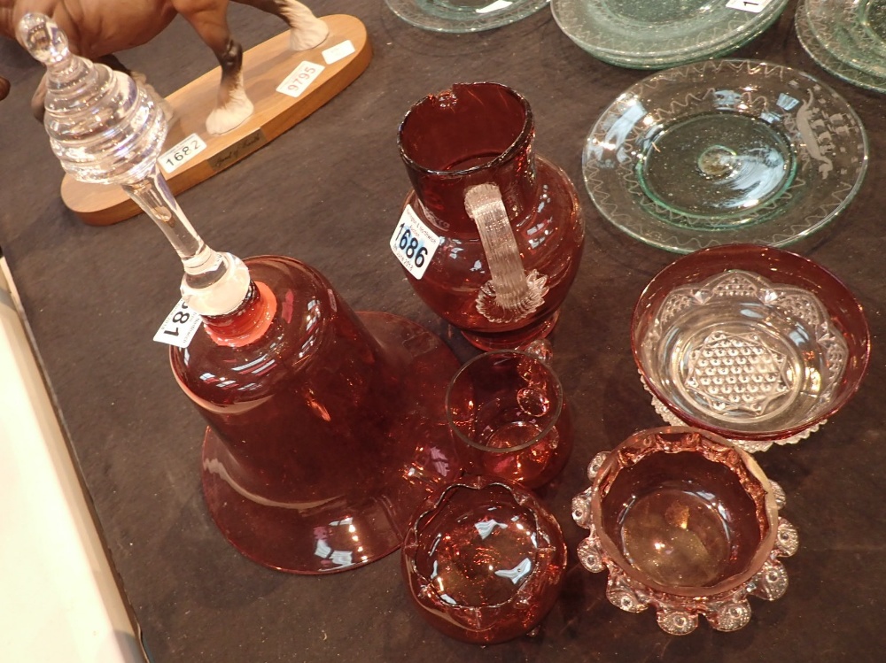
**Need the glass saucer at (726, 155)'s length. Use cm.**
17.1

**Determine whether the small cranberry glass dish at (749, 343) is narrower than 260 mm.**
Yes

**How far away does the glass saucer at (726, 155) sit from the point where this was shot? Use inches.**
27.0

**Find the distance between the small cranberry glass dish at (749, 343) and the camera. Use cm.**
60.6

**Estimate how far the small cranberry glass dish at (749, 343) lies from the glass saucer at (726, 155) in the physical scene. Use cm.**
14.0

